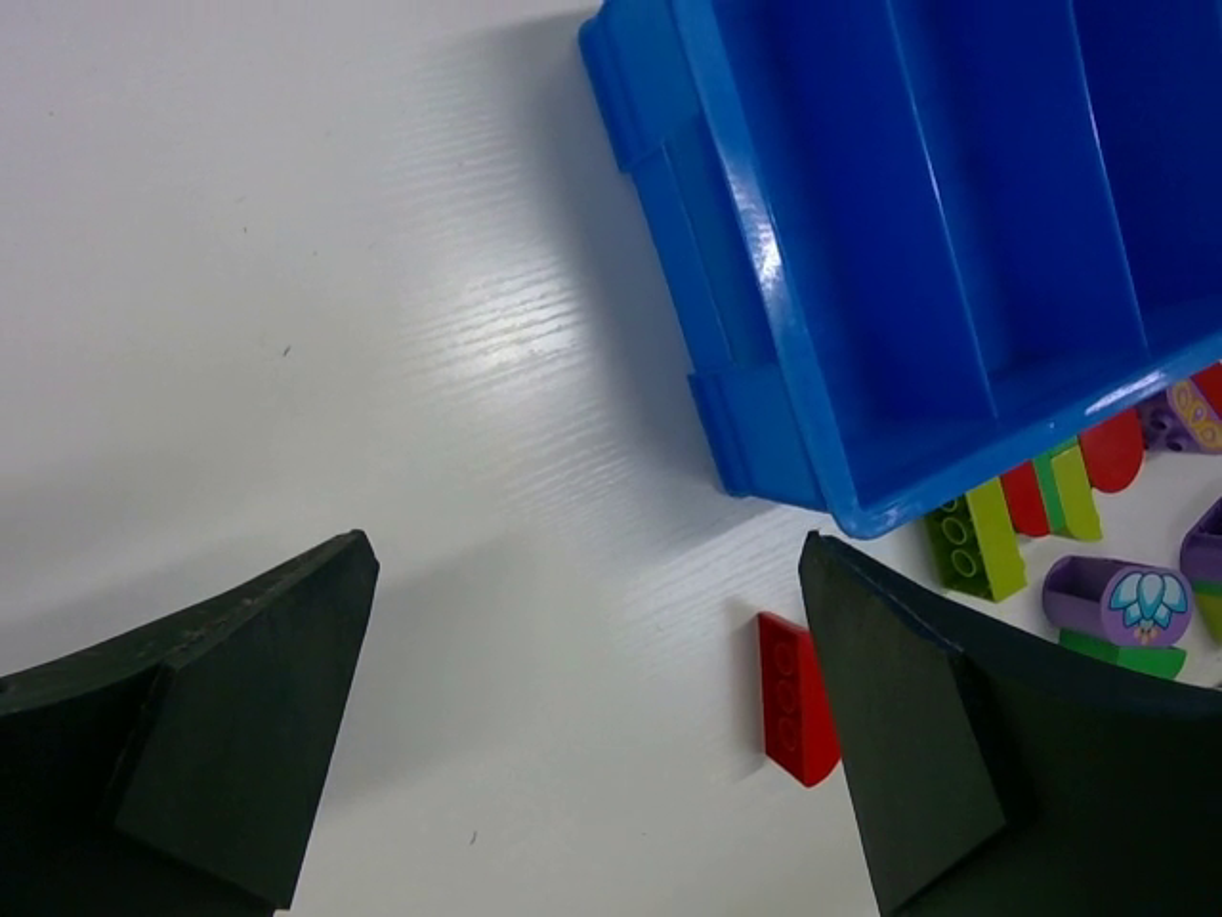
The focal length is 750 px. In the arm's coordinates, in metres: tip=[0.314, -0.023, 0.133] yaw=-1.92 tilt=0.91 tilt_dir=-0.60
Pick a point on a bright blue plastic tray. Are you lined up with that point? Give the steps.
Bright blue plastic tray: pixel (936, 214)
Going straight down, the gripper lands at: (489, 510)
Offset right in the picture ≈ 0.148 m
Offset up in the picture ≈ 0.104 m
Picture right, in the arm's axes = (cos(yaw), sin(yaw)) = (cos(-1.92), sin(-1.92)) = (-0.342, -0.940)
Picture up, in the arm's axes = (-sin(yaw), cos(yaw)) = (0.940, -0.342)
Move = offset right · picture right + offset up · picture up = 0.148 · (-0.342, -0.940) + 0.104 · (0.940, -0.342) = (0.047, -0.175) m
Target = tip + move = (0.314, -0.023) + (0.047, -0.175) = (0.361, -0.198) m
Distance to move = √(0.047² + (-0.175)²) = 0.181 m
Lined up (within 0.02 m)? 0.181 ≥ 0.02, so no
